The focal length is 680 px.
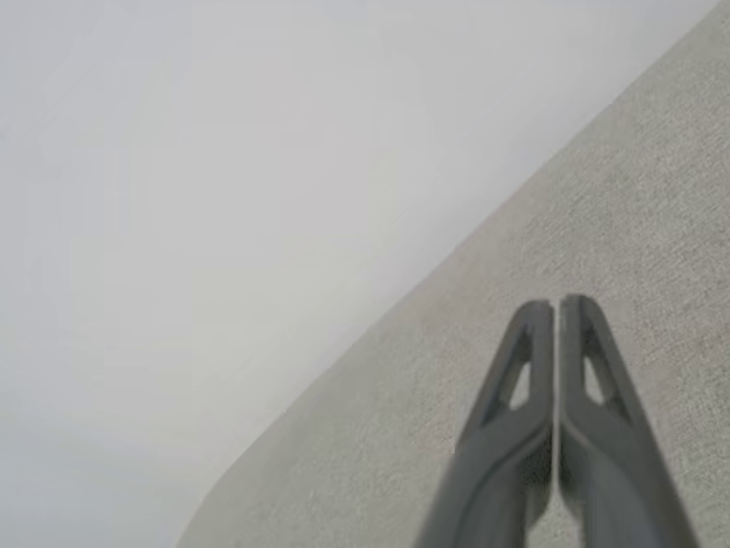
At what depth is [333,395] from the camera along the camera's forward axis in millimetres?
541

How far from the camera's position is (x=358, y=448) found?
0.438 m

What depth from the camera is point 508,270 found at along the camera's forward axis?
379 millimetres

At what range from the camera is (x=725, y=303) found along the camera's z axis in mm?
220

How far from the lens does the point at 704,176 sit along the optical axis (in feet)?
0.863

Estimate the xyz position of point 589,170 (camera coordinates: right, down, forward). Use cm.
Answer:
(12.3, -5.6, 35.7)

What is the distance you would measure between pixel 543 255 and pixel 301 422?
0.976 feet

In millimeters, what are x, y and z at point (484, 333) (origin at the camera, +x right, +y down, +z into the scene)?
(63, 33, 362)

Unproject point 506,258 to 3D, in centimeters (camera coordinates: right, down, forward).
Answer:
(8.1, -0.8, 39.1)

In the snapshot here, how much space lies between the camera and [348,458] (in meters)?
0.441

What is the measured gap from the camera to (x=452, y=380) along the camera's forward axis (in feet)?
1.200

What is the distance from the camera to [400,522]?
0.346 meters

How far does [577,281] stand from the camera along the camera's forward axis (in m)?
0.307
